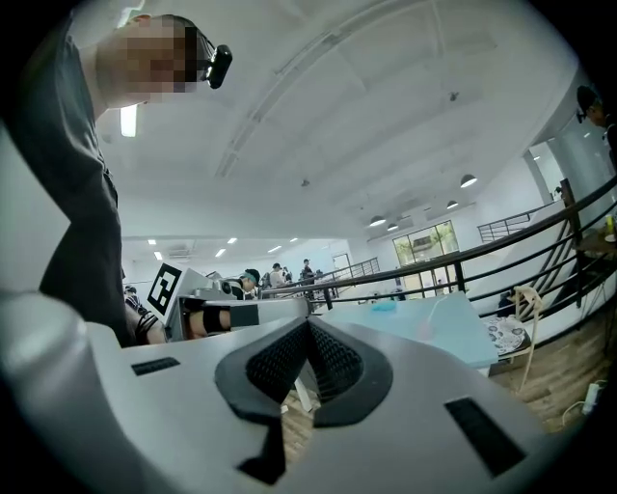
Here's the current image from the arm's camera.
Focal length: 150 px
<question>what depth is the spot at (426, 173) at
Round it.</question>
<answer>408 cm</answer>
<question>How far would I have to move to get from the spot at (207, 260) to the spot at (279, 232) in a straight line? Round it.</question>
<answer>496 cm</answer>
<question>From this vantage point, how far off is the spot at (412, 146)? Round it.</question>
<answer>299 cm</answer>
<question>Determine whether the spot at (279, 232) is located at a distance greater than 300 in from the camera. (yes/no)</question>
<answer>No</answer>
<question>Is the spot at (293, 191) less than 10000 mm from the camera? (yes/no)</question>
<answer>Yes</answer>
